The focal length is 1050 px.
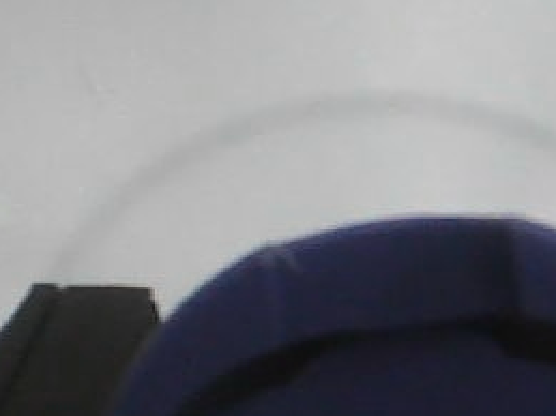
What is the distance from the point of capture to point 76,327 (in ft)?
0.34

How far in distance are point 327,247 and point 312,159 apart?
15.6 centimetres

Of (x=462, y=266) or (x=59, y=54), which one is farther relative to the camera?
(x=59, y=54)

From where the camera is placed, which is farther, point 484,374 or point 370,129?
point 370,129

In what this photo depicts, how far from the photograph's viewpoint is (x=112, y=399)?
9.5 centimetres

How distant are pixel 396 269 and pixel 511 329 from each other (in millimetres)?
10

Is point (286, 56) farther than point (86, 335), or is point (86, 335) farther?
point (286, 56)

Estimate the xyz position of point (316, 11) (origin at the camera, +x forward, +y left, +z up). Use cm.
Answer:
(22.9, -0.8, 4.3)

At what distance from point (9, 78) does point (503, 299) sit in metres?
0.18

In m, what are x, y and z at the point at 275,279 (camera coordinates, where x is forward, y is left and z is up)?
(0.082, 0.000, -0.005)

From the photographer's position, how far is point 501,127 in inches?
9.09

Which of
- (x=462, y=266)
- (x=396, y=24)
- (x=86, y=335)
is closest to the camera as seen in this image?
(x=462, y=266)

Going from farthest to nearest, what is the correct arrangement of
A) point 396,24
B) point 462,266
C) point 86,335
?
1. point 396,24
2. point 86,335
3. point 462,266

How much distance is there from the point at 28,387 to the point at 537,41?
16.1cm

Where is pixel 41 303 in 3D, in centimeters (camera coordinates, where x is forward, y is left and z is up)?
(10.6, 2.2, -0.9)

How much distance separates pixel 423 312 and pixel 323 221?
0.514 ft

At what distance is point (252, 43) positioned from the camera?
232 mm

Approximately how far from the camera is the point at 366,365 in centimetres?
8.4

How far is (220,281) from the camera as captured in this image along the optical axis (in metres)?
0.08

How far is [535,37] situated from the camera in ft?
0.74

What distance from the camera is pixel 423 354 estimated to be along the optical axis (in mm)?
83

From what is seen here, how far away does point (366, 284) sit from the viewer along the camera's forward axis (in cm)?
8.1
